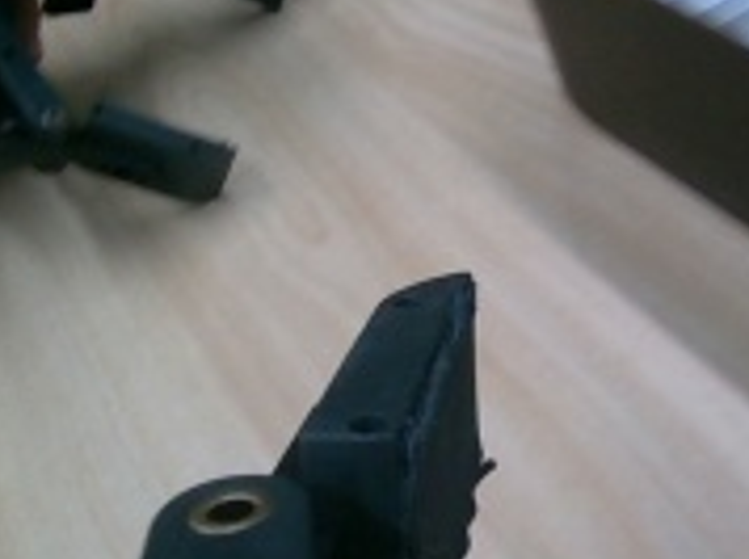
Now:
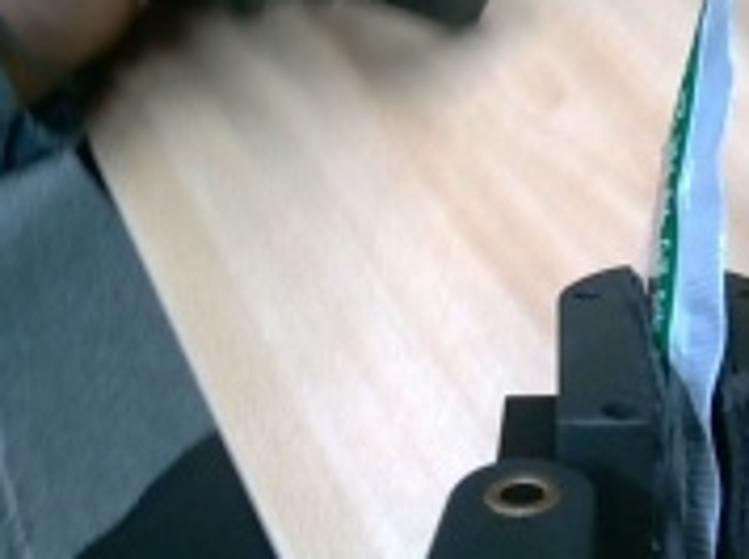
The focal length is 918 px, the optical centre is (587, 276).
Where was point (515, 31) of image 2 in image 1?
[290, 175]
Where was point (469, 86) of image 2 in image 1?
[240, 225]
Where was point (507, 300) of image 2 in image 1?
[248, 432]
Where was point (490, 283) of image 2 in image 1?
[234, 416]
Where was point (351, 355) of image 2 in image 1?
[83, 494]
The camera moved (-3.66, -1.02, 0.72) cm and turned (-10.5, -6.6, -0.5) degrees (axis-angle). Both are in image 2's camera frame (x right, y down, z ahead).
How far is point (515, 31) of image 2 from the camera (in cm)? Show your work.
In image 1: (290, 175)
Lens distortion: small
Corrected for the turn = (290, 175) rotated by (10.5, 6.6, 0.5) degrees = (396, 3)
Disparity in x = 396 - 515 = -119 px
Pixels from centre = 396 - 587 = -191 px
Depth = (focal length · move right - pixels from centre · move ahead) / disparity = (918 · (-3.66) - (-191) · 0.72) / (-119) = (-3359.88 - (-137.52)) / (-119) = -3222.36 / (-119) = 27.1 cm
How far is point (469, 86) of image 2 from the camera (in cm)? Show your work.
In image 1: (240, 225)
Lens distortion: small
Corrected for the turn = (240, 225) rotated by (10.5, 6.6, 0.5) degrees = (350, 55)
Disparity in x = 350 - 469 = -119 px
Pixels from centre = 350 - 587 = -237 px
Depth = (focal length · move right - pixels from centre · move ahead) / disparity = (918 · (-3.66) - (-237) · 0.72) / (-119) = (-3359.88 - (-170.64)) / (-119) = -3189.24 / (-119) = 26.8 cm
